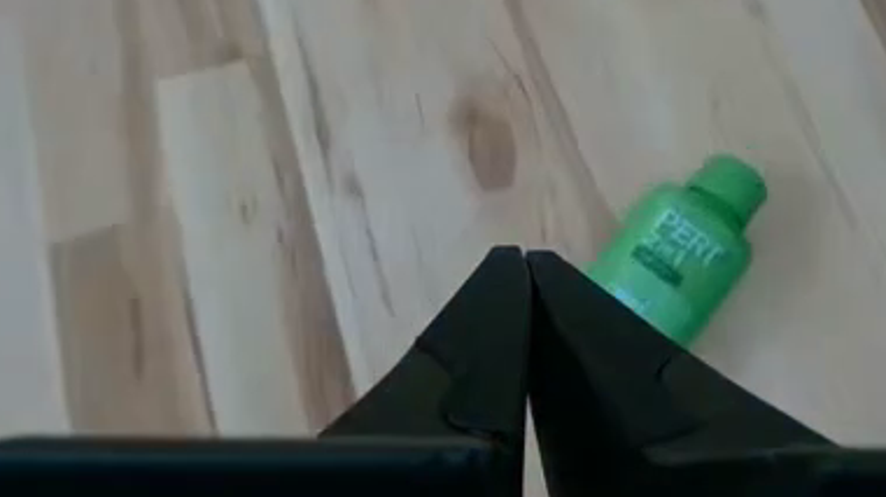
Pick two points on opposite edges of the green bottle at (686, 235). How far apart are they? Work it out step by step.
True size ≈ 3.9 cm
Endpoints: (639, 200), (740, 275)
Size in pixels = √((740 − 639)² + (275 − 200)²) = 126 px
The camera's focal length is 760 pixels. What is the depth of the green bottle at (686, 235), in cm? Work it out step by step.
Distance from the camera = focal length × true size / size in pixels = 760 × 3.9 / 126 = 23.5 cm
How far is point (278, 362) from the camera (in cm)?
24.5
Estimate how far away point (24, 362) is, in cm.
24.3
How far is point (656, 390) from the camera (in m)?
0.065
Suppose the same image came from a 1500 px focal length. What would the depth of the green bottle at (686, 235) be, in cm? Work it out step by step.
Distance from the camera = focal length × true size / size in pixels = 1500 × 3.9 / 126 = 46.4 cm
